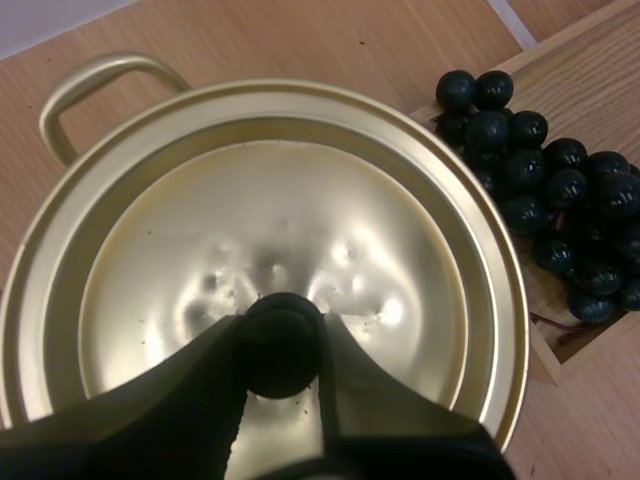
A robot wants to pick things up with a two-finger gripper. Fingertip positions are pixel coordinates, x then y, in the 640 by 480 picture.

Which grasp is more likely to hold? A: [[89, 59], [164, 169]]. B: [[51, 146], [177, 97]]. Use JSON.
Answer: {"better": "A", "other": "finger_hits_object"}

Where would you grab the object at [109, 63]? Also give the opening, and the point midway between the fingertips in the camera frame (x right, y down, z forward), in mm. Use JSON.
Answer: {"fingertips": [[29, 174], [217, 68]], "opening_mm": 84, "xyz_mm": [-80, -48, 154]}

